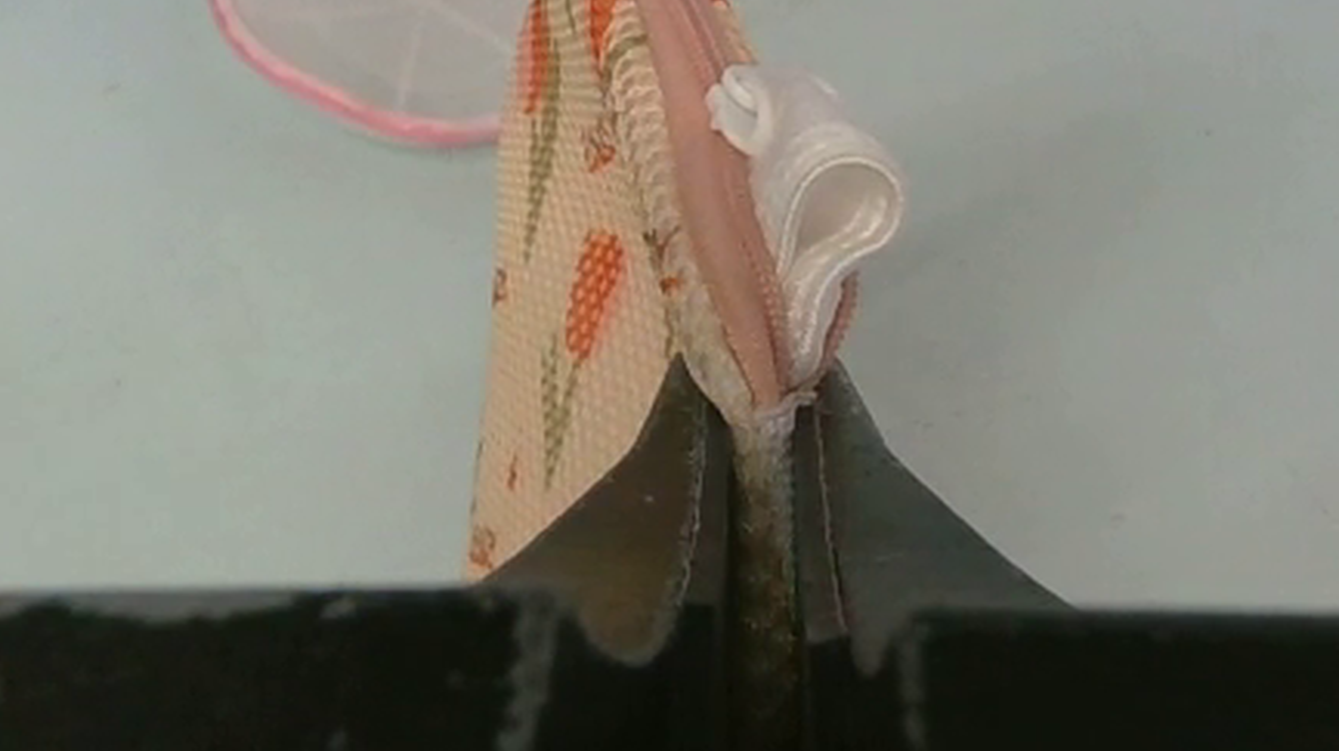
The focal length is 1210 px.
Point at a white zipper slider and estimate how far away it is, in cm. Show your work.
Pixel: (821, 174)
Edge pixels: (763, 228), (902, 184)
Span in the image = √((902 − 763)² + (228 − 184)²) = 146 px
Actual span ≈ 1.5 cm
Distance = focal length × actual span ÷ span in the image = 1210 × 1.5 ÷ 146 = 12.4 cm
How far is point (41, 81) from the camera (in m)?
0.448
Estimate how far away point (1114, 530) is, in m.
0.418
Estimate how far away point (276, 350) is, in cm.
41.2
